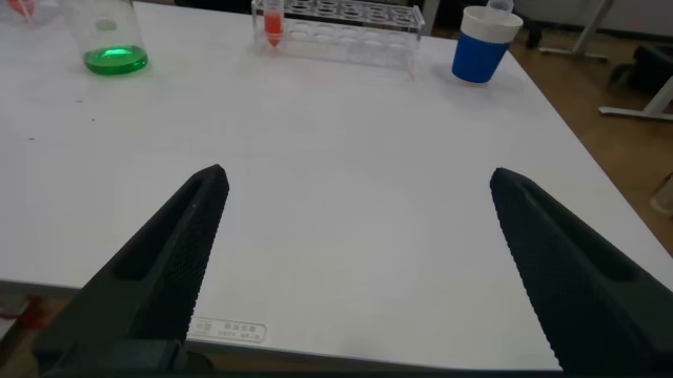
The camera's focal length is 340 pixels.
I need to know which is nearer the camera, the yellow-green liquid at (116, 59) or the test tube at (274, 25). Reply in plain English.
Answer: For the yellow-green liquid at (116, 59) versus the test tube at (274, 25), closer to the camera is the yellow-green liquid.
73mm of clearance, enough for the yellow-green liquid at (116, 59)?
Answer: yes
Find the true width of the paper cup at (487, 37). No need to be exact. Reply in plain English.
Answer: The true width of the paper cup at (487, 37) is 62mm.
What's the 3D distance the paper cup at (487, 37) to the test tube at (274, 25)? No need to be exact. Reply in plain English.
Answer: The vector from the paper cup at (487, 37) to the test tube at (274, 25) has a length of 290mm.
